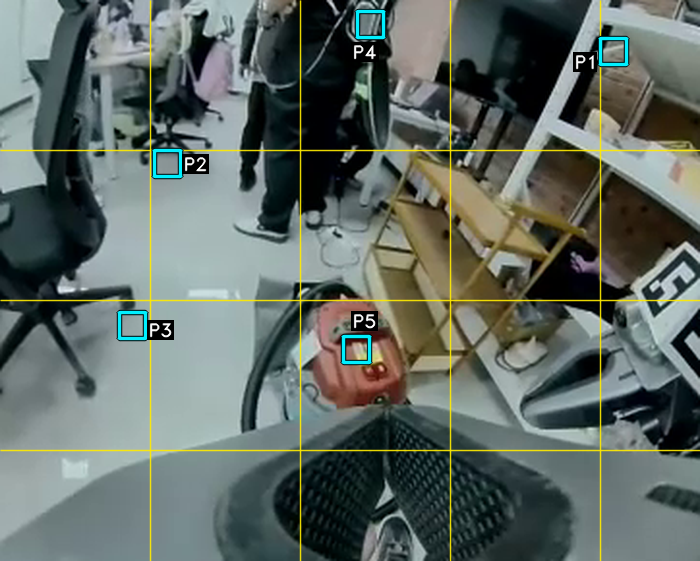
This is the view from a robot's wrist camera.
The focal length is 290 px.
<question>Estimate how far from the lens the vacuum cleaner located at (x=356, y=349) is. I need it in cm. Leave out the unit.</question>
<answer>67</answer>
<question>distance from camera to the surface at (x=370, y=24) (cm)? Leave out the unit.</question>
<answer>96</answer>
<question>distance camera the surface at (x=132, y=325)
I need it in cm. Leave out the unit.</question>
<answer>103</answer>
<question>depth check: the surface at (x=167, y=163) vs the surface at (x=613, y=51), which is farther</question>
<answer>surface at (x=167, y=163)</answer>
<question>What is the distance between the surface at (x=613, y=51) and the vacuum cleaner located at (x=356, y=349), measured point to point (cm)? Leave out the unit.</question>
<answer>135</answer>
